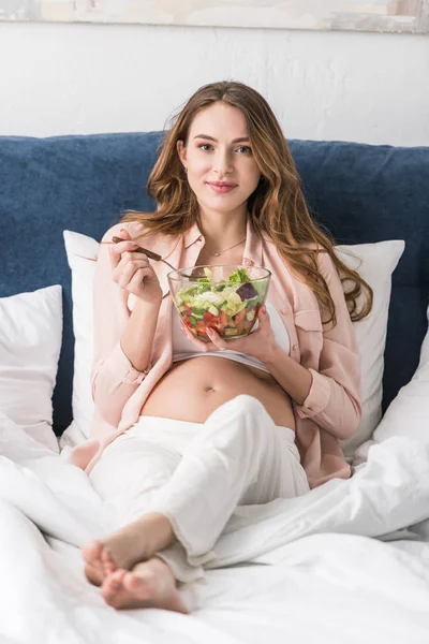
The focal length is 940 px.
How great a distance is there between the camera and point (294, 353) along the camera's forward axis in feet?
6.70

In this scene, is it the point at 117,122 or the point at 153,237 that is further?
the point at 117,122

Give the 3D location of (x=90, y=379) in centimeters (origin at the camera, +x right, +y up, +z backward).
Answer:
(-28, -13, -214)

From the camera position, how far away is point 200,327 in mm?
1672

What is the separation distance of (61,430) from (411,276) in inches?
37.5

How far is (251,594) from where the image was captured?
1.37 m

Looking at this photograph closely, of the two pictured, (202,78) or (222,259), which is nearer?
(222,259)

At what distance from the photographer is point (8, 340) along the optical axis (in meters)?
2.20

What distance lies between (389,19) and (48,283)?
116 cm

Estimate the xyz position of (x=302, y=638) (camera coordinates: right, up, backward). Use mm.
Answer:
(115, -411, -1220)

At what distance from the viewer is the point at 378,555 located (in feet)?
4.66

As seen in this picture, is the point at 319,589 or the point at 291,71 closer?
the point at 319,589

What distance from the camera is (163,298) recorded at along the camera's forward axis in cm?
202

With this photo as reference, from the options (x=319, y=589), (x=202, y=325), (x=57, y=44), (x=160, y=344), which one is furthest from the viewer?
(x=57, y=44)

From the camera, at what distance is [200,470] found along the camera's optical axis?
148cm

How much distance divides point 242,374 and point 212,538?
1.76ft

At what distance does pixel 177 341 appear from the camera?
2.01 m

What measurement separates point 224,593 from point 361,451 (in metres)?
0.81

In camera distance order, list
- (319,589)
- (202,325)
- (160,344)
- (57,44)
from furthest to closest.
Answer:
(57,44), (160,344), (202,325), (319,589)

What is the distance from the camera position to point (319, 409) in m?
1.97

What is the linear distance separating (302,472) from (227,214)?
63 centimetres

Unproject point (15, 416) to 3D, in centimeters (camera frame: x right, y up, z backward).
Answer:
(-45, -21, -210)

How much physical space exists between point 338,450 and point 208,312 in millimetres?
603
